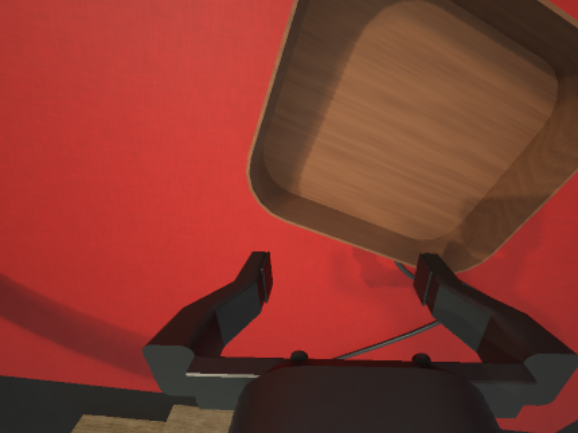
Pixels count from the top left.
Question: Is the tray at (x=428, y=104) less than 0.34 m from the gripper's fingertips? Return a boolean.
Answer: True

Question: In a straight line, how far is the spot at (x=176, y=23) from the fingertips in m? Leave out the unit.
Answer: 0.196

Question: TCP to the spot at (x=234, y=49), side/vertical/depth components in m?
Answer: left by 0.076, up by 0.116, forward by 0.095

